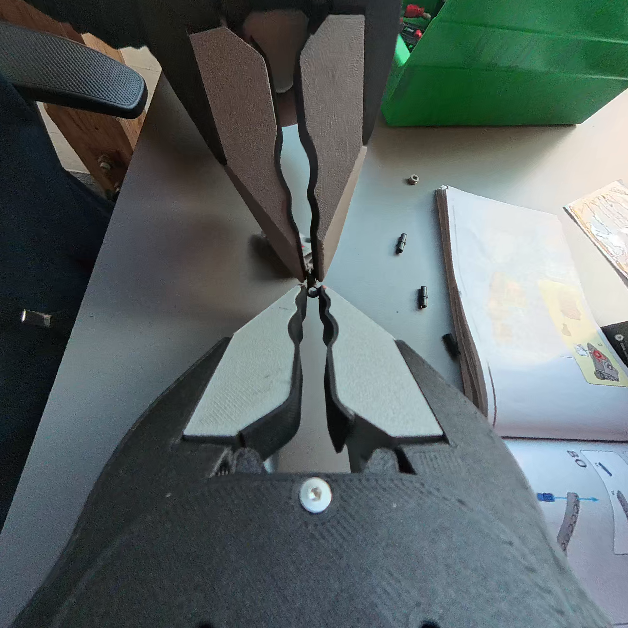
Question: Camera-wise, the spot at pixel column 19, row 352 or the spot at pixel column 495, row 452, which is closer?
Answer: spot at pixel column 495, row 452

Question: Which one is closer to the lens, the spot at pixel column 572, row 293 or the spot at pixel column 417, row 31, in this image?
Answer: spot at pixel column 572, row 293

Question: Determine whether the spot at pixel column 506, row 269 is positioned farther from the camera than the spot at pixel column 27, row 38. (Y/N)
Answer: N

